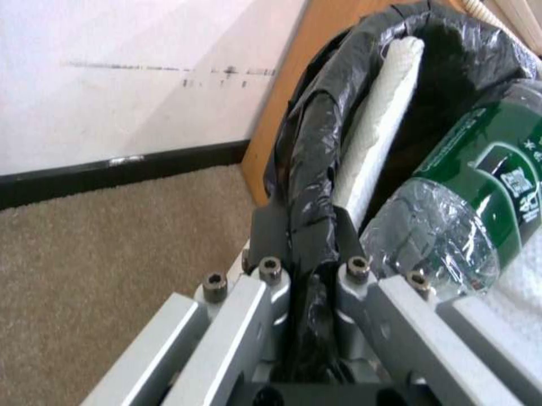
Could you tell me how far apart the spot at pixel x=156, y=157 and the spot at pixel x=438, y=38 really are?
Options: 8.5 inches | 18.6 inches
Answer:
18.6 inches
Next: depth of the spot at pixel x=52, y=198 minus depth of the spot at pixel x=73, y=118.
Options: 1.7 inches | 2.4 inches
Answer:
2.4 inches
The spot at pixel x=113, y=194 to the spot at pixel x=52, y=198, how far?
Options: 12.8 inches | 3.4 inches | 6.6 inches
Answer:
3.4 inches
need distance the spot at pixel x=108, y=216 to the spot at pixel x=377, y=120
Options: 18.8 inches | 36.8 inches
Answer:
18.8 inches
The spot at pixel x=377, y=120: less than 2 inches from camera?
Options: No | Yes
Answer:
No
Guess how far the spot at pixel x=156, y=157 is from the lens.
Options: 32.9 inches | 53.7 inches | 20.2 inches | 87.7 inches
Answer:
20.2 inches
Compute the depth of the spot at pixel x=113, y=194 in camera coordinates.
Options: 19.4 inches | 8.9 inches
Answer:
19.4 inches
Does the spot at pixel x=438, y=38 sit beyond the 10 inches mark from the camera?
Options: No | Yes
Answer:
No
